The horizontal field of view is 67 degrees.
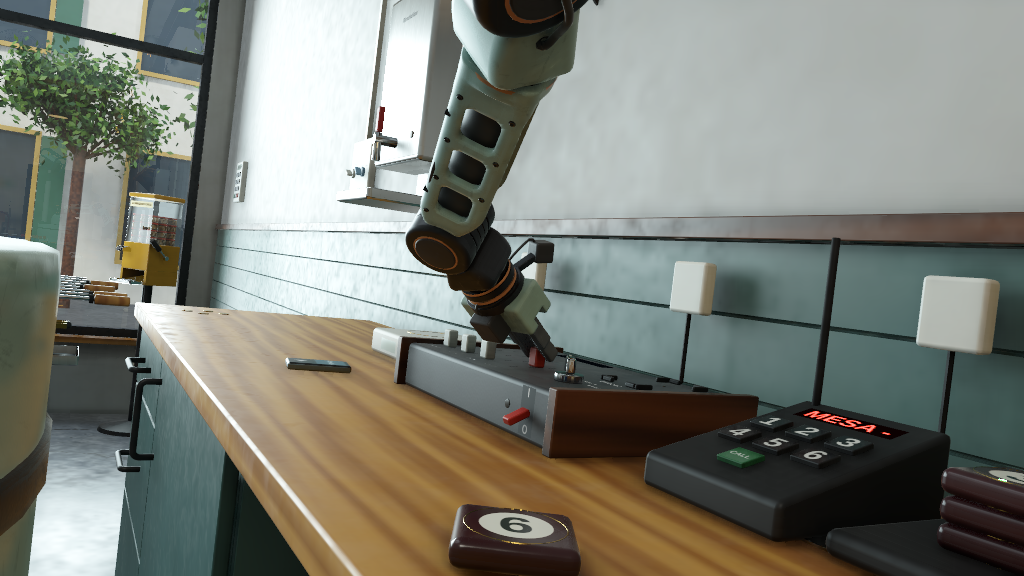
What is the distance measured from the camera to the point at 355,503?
52.6 centimetres

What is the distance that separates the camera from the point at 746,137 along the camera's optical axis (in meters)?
1.051

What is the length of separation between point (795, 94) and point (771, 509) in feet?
2.038

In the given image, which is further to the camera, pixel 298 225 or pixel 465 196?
pixel 298 225

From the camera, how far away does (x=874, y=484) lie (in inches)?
23.29

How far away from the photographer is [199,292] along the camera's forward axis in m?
4.713

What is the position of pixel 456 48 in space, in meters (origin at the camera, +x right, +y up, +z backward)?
(-0.124, 0.535, -1.726)

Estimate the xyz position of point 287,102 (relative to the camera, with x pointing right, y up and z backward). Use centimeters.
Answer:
(-101.3, 83.7, -348.5)

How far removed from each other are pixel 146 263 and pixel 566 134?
10.914 ft

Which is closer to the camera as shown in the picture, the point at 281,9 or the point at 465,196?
the point at 465,196

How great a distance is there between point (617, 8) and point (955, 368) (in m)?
0.846

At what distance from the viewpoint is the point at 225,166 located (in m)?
4.736

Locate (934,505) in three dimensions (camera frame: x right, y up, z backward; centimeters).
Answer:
(34.6, -17.8, -63.2)

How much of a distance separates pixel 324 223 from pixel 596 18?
153.5 cm

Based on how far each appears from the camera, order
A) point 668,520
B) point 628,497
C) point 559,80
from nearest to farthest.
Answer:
point 668,520
point 628,497
point 559,80

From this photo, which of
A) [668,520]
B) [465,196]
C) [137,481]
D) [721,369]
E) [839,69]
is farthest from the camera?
[137,481]

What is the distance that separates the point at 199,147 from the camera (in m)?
4.675

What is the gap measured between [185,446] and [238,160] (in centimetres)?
363.5

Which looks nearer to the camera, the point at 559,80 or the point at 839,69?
the point at 839,69

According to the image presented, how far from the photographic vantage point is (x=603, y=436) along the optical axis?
2.478ft

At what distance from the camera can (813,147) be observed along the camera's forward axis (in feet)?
3.127

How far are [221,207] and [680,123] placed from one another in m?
4.119

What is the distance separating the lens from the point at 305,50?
3.284 meters
